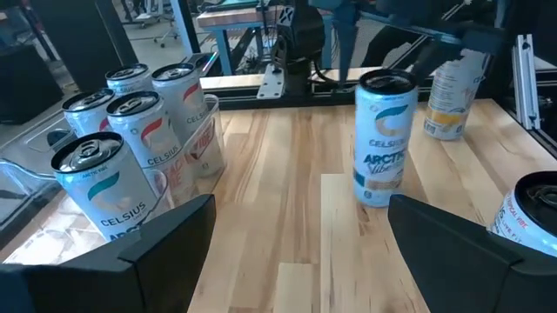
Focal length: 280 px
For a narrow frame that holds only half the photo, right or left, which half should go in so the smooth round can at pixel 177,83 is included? Left
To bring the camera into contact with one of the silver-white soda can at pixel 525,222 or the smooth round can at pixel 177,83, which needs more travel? The smooth round can
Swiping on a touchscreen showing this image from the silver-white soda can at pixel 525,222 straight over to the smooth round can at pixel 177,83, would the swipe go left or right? Left
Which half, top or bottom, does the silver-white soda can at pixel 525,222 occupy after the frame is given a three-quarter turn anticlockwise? Bottom
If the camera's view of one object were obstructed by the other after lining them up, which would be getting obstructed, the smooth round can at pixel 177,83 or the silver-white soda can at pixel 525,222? The smooth round can
